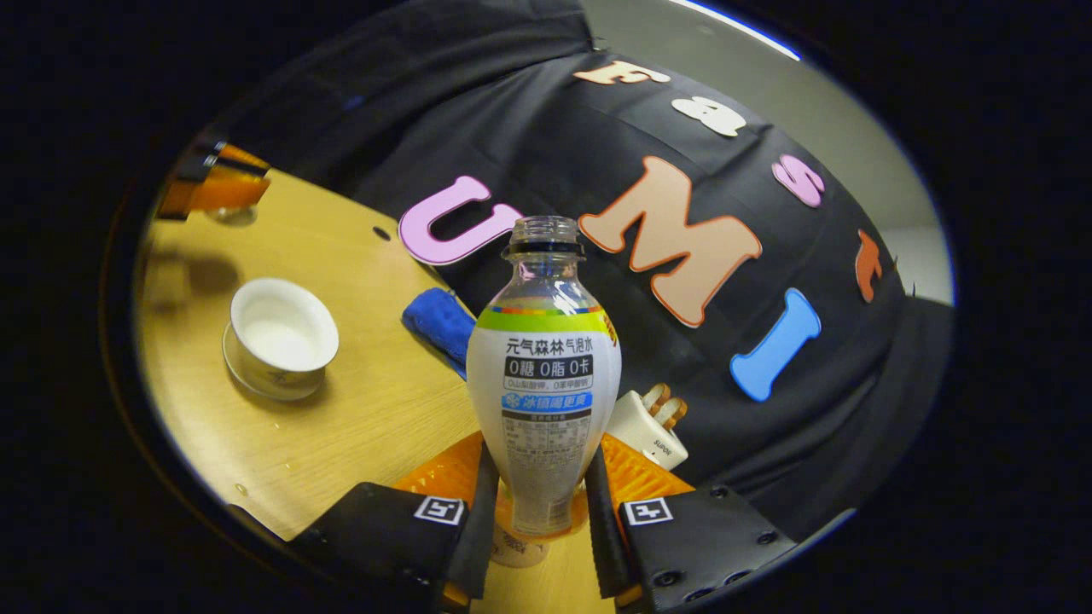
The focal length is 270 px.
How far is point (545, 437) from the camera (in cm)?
8.3
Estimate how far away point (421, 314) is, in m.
0.377
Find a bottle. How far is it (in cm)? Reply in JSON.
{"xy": [543, 352], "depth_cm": 8.2}
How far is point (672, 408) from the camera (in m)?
0.386
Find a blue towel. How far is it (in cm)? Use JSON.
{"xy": [438, 321], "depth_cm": 38.2}
